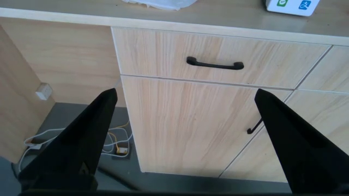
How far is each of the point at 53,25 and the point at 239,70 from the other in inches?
35.10

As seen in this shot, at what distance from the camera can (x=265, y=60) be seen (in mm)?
403

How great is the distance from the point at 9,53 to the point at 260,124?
1.212 metres

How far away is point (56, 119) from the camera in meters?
1.216

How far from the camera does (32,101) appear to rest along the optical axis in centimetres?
109.7

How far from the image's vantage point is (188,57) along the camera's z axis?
0.400 m

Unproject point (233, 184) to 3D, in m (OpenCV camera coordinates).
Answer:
(0.318, 0.468, 1.039)

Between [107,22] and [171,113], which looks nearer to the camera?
[107,22]

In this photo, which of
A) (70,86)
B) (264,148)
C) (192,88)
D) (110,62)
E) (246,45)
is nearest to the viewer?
(246,45)

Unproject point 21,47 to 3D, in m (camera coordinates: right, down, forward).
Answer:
(-0.823, -0.287, 0.954)

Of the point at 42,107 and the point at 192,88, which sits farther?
the point at 42,107

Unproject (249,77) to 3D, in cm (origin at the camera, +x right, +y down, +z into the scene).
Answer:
(17.4, -5.9, 44.3)

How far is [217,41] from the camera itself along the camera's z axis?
0.373 m

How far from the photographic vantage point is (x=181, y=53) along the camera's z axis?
1.306ft

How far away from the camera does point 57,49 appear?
95.6cm

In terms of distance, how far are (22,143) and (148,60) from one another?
3.697 feet

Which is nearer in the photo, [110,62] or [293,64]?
[293,64]

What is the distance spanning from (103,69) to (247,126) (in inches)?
33.02

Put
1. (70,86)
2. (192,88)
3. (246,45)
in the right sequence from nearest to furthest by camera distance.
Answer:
1. (246,45)
2. (192,88)
3. (70,86)

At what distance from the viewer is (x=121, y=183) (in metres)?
1.020

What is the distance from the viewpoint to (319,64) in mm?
408

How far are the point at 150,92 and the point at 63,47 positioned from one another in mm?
734

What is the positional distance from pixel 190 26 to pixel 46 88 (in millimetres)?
1167
